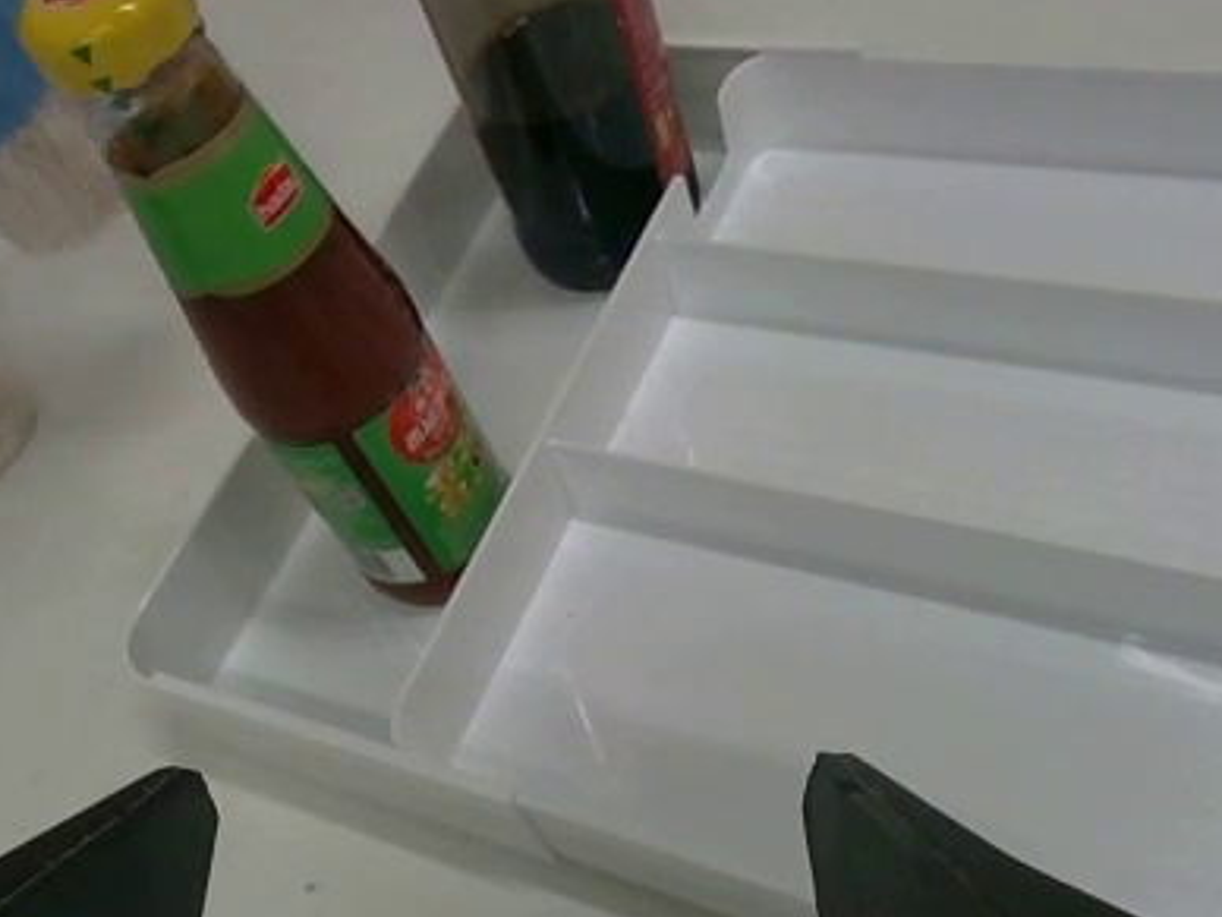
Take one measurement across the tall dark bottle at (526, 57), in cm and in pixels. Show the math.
Physical size ≈ 5.9 cm
Opposite edges: (457, 87), (649, 7)
Size in the image = sqrt((649 - 457)^2 + (87 - 7)^2) = 208 px
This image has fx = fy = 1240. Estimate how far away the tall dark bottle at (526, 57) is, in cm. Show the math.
Distance = focal length * physical size / size in the image = 1240 * 5.9 / 208 = 35.2 cm
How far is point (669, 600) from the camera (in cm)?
34.9
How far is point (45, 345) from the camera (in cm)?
50.5
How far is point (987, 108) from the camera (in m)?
0.380
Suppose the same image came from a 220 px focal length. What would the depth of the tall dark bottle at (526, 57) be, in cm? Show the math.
Distance = focal length * physical size / size in the image = 220 * 5.9 / 208 = 6.2 cm
